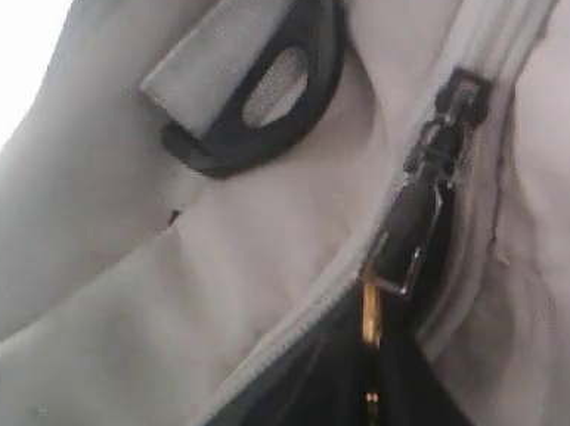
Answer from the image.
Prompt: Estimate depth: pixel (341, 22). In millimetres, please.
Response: 157 millimetres.

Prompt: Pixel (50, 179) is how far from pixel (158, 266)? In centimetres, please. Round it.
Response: 3 centimetres.

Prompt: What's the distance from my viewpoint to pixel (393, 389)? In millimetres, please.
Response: 99 millimetres.

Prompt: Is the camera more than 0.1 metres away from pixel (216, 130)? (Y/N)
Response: Y.

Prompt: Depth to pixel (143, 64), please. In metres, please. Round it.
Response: 0.16 metres.

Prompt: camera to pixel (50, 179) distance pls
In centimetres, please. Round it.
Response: 16 centimetres.

